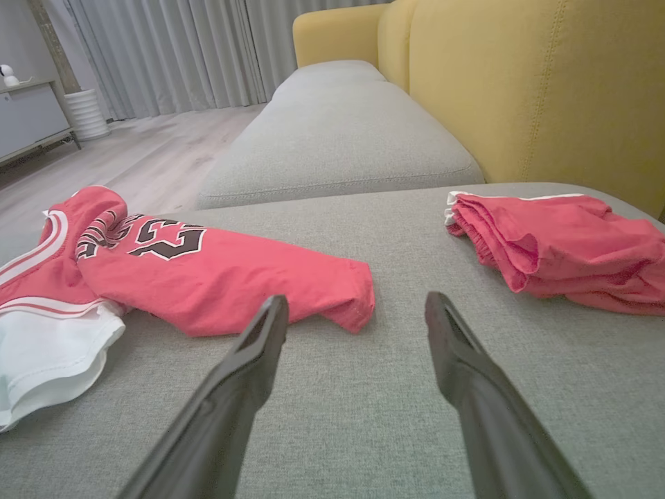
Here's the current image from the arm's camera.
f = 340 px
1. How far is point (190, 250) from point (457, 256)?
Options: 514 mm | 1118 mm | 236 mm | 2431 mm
236 mm
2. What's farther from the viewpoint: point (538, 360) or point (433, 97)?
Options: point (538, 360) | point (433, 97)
point (433, 97)
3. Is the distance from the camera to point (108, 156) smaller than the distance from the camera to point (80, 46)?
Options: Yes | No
Yes
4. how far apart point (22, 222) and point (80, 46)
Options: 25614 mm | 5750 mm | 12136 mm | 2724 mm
2724 mm
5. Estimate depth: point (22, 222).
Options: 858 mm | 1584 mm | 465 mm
1584 mm
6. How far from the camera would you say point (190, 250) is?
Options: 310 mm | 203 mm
310 mm
